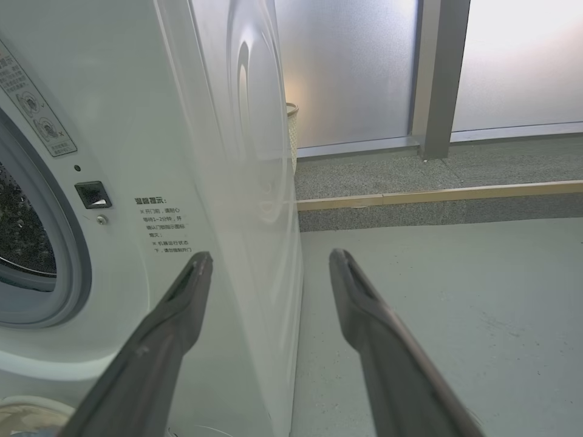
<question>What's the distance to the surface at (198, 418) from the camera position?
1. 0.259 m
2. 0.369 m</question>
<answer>2</answer>
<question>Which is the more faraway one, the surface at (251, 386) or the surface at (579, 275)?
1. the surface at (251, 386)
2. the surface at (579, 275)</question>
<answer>2</answer>
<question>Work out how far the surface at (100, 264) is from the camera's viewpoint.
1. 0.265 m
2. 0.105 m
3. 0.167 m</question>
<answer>1</answer>
